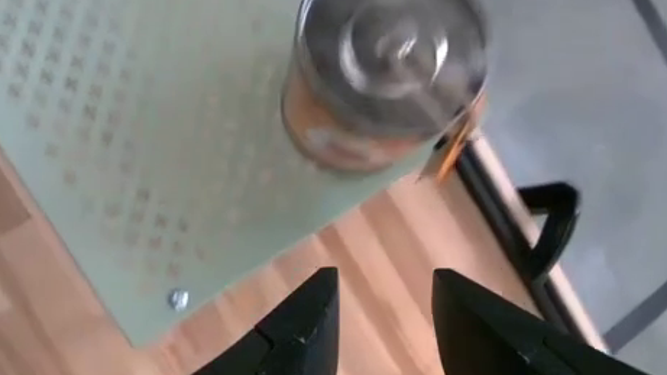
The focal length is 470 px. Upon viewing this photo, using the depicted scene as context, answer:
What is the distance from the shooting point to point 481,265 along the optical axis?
42.5 centimetres

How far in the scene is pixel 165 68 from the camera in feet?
0.798

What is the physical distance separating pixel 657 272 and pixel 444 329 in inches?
67.39

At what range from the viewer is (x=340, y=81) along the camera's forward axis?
0.171 m

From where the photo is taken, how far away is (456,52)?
17.9 cm

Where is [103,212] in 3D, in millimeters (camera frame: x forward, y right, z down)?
(229, -111, 12)

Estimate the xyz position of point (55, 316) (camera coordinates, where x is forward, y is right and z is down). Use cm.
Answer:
(35.5, -21.0, 9.7)

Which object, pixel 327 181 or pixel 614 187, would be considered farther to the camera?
pixel 614 187

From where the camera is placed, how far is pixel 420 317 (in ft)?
1.340

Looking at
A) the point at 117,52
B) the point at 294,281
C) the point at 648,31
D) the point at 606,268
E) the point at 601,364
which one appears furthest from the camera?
the point at 648,31

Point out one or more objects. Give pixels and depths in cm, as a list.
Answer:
- silvery holder [382,61]: 17.5 cm

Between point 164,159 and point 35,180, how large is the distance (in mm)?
59

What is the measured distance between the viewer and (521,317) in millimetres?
76

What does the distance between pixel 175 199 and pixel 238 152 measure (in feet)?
0.127

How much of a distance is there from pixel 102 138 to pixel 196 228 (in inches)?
2.48

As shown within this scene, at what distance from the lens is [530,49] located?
1446 millimetres

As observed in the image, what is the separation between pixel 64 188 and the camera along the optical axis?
22.7 centimetres

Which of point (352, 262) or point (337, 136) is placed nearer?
point (337, 136)
